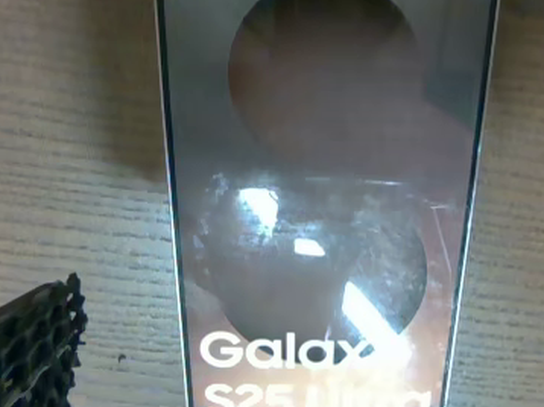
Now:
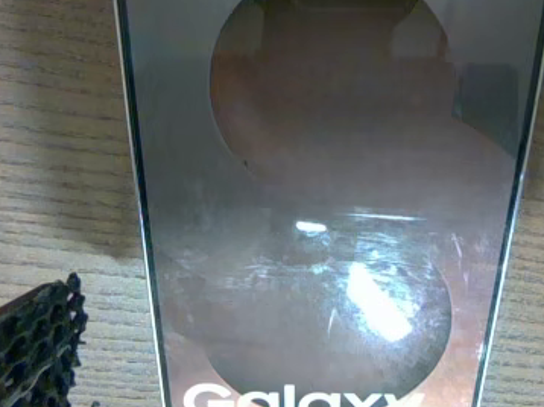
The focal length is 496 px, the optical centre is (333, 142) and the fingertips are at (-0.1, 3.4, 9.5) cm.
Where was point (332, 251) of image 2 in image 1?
[326, 212]
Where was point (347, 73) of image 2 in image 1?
[338, 64]
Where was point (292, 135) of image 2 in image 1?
[294, 115]
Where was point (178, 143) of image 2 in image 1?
[202, 121]
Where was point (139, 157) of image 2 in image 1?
[170, 132]
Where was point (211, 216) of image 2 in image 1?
[227, 181]
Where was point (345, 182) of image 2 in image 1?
[337, 154]
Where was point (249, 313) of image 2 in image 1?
[257, 267]
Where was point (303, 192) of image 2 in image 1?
[302, 162]
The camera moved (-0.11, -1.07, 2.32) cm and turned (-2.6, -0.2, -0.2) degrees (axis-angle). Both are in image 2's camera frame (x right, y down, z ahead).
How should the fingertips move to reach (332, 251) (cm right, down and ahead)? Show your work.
In image 1: (326, 212)
Lens distortion: small
With the camera's turn undone = (326, 212) rotated by (2.6, 0.2, 0.2) degrees = (328, 189)
Shift in y = 189 - 251 = -62 px
Pixels from centre = 189 - 142 = 47 px
Depth = (focal length × move down - pixels from centre × move ahead) / shift = (496 × (-1.07) - 47 × 2.32) / (-62) = (-530.72 - 109.04) / (-62) = -639.76 / (-62) = 10.3 cm
Right of the camera = (x - centre x) × depth / focal length = (332 - 333) × 10.3 / 496 = 0.0 cm
Down from the camera = (y - centre y) × depth / focal length = (251 - 142) × 10.3 / 496 = 2.3 cm
Offset = (right, down, depth) - fingertips = (0.0, 2.3, 10.3) - (-0.1, 3.4, 9.5) = (0.1, -1.1, 0.8) cm
Between the fingers? maybe
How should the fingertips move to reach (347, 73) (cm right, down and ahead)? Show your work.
In image 1: (338, 64)
Lens distortion: small
With the camera's turn undone = (338, 64) rotated by (2.6, 0.2, 0.2) degrees = (340, 41)
Shift in y = 41 - 73 = -32 px
Pixels from centre = 41 - 142 = -101 px
Depth = (focal length × move down - pixels from centre × move ahead) / shift = (496 × (-1.07) - (-101) × 2.32) / (-32) = (-530.72 - (-234.32)) / (-32) = -296.4 / (-32) = 9.3 cm
Right of the camera = (x - centre x) × depth / focal length = (347 - 333) × 9.3 / 496 = 0.3 cm
Down from the camera = (y - centre y) × depth / focal length = (73 - 142) × 9.3 / 496 = -1.3 cm
Offset = (right, down, depth) - fingertips = (0.3, -1.3, 9.3) - (-0.1, 3.4, 9.5) = (0.4, -4.7, -0.2) cm
Between the fingers? no
